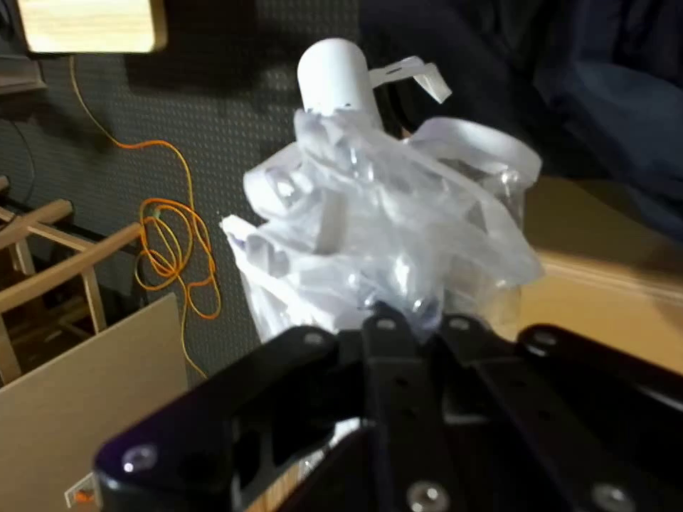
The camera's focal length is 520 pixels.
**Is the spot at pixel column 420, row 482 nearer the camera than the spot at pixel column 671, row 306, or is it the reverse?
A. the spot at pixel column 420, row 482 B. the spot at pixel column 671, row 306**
A. the spot at pixel column 420, row 482

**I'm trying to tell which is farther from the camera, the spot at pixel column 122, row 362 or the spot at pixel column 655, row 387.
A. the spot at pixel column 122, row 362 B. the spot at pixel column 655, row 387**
A. the spot at pixel column 122, row 362

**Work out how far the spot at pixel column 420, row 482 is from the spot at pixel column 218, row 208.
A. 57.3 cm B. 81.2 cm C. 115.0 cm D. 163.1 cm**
D. 163.1 cm

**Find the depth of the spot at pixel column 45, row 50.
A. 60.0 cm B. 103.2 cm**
A. 60.0 cm

